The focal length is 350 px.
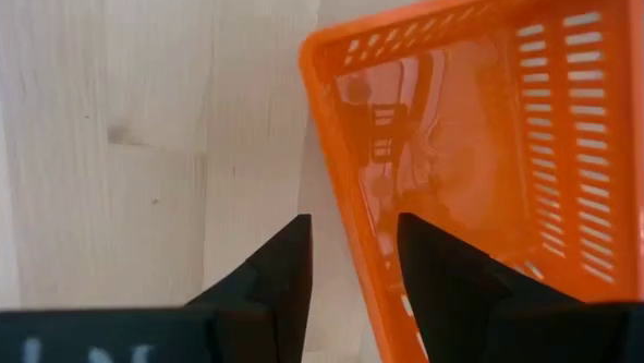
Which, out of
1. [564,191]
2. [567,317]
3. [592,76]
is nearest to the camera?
[567,317]

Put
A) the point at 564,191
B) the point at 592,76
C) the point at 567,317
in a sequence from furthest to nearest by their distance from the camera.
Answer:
the point at 564,191
the point at 592,76
the point at 567,317

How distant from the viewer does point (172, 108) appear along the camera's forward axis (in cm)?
16.1

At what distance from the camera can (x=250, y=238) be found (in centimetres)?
18.1

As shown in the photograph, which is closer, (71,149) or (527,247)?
(71,149)

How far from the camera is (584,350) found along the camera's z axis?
1.57 inches

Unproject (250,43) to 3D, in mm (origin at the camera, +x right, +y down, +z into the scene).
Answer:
(-32, -62, 156)

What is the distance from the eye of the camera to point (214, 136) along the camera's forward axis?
166 millimetres

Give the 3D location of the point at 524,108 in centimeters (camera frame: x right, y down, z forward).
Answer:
(10.0, -3.6, 17.2)

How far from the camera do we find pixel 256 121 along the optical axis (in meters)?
0.166

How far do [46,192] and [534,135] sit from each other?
238 mm

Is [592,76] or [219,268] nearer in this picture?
[592,76]

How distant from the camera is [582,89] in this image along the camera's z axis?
15.1 cm

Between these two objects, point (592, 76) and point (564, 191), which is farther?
point (564, 191)

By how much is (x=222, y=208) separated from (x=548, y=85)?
16.5 centimetres

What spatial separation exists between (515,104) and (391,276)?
0.356ft

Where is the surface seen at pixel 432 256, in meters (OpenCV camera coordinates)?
(0.025, 0.017, 0.079)

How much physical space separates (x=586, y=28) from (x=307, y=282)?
0.152m

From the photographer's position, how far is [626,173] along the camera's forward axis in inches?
5.81

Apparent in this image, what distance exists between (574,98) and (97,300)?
251 millimetres

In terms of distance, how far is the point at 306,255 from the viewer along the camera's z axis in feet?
0.296

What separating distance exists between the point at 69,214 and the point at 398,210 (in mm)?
162

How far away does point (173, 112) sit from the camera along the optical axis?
16.1 centimetres
